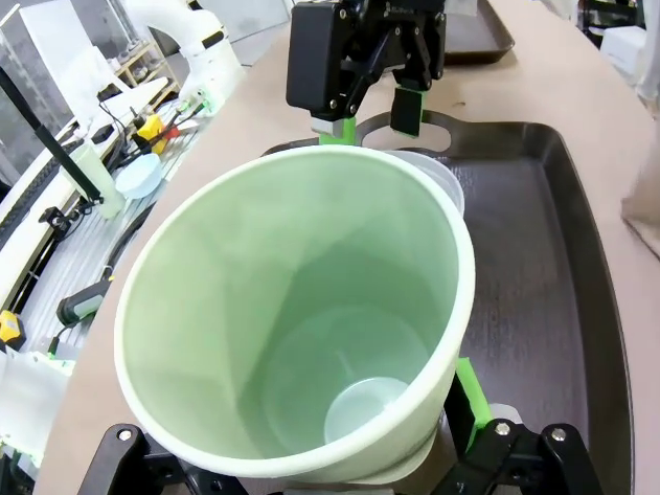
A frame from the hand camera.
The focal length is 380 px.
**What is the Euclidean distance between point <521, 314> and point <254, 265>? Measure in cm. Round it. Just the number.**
18

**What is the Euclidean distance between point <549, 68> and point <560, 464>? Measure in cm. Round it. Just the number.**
50

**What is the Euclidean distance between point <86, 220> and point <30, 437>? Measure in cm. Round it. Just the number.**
56

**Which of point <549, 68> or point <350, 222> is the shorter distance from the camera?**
point <350, 222>

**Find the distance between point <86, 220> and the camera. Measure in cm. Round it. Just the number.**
78

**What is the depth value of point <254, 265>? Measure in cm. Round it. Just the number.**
13

